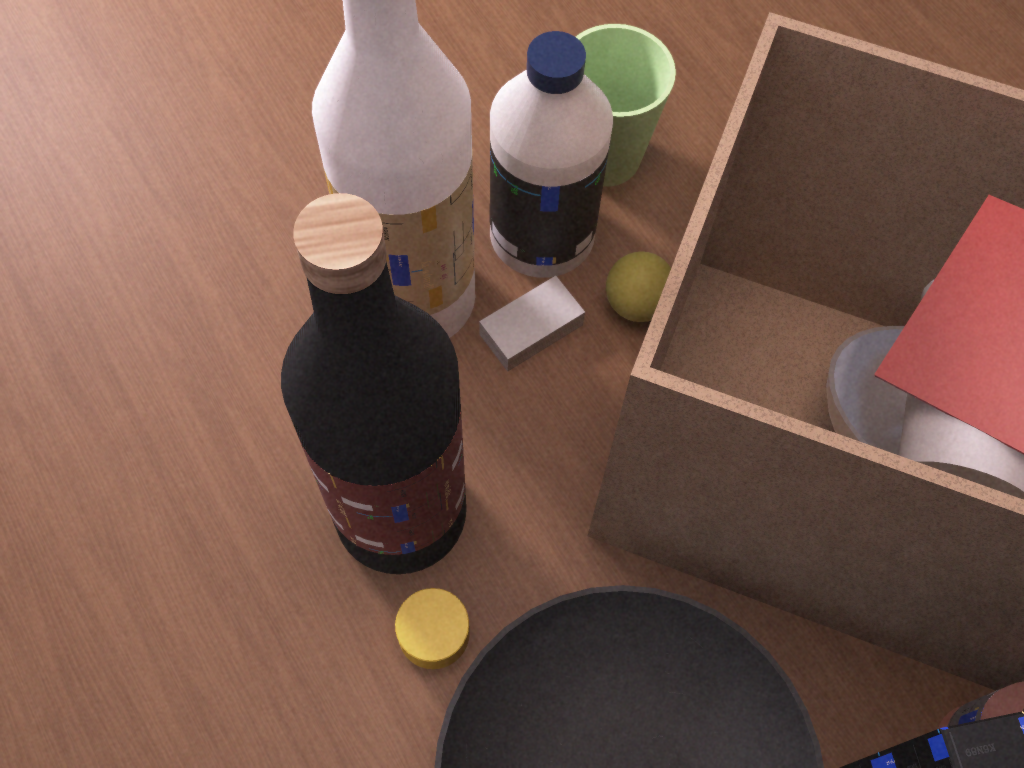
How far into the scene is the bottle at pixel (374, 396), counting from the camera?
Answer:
Approximately 17.9 inches
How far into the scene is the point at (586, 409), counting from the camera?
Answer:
Approximately 27.2 inches
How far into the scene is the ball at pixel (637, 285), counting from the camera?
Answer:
Approximately 26.8 inches
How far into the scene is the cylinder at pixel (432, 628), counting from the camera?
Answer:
Approximately 24.1 inches
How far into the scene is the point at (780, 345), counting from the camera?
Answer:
Approximately 27.8 inches
